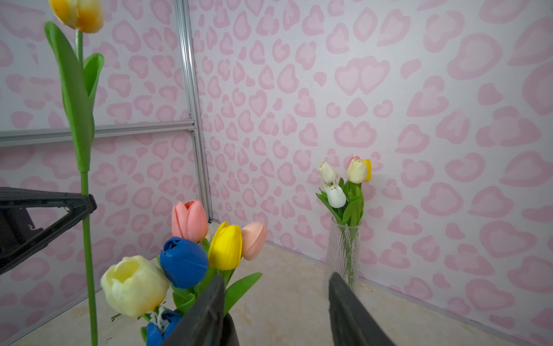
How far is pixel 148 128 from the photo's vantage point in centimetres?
62.0

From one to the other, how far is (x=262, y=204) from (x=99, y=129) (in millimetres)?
515

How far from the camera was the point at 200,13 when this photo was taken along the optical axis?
662 millimetres

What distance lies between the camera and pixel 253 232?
0.762 ft

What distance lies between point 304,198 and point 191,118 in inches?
20.68

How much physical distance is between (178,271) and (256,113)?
0.551 metres

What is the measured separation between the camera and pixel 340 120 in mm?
505

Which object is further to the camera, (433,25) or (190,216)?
(433,25)

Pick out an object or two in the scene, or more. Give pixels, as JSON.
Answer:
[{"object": "clear glass vase", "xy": [344, 254]}]

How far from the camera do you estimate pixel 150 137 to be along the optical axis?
66.4 cm

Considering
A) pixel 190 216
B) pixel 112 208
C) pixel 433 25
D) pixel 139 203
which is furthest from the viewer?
pixel 139 203

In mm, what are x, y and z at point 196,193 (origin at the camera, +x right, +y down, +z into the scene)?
(-342, 80, 843)

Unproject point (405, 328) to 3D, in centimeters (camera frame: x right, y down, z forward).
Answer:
(28.1, 31.1, 41.6)

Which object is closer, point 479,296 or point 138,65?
point 479,296

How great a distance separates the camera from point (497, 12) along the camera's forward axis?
0.330 meters

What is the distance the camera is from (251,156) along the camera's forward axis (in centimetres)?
68.8

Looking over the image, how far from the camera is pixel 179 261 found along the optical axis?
5.82 inches

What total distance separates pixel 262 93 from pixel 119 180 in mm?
516
